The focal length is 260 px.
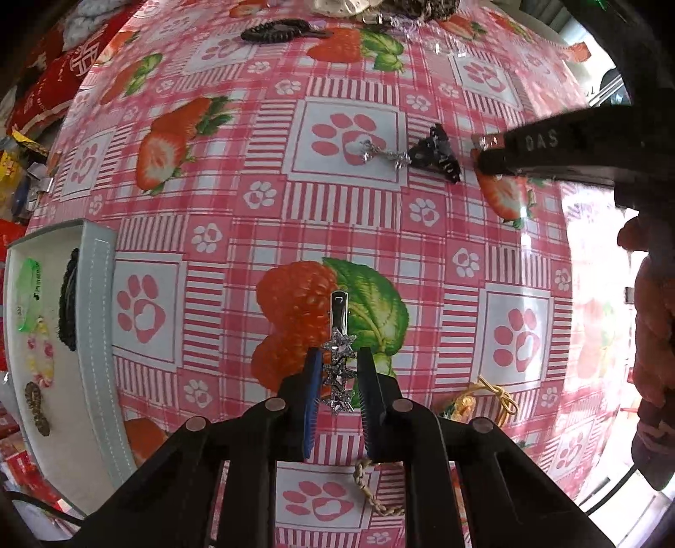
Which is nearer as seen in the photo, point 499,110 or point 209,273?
point 209,273

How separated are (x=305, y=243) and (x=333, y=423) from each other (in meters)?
0.105

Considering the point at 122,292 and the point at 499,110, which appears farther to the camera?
the point at 499,110

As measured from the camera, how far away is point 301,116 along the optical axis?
0.148 meters

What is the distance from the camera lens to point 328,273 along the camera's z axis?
0.468 feet

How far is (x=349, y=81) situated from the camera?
15.2 cm

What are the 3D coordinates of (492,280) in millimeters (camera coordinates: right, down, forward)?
(98, -5, 148)

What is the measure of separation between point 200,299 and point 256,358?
48 mm

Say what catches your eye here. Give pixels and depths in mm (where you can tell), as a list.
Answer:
- white jewelry tray (99, 321)
- green bangle (28, 291)
- black clip (67, 307)
- bead bracelet (39, 358)
- silver star hair clip (340, 337): 122 mm
- yellow cord (485, 398)

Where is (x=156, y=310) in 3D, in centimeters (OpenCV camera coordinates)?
(-11.6, 1.4, 13.5)

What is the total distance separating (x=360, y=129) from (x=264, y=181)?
0.072 meters

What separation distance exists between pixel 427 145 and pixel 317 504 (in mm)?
249

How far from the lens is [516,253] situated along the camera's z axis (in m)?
0.150

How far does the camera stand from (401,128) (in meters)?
0.151

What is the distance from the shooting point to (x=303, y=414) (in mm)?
69

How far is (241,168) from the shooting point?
0.143 m

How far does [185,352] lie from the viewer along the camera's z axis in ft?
0.442
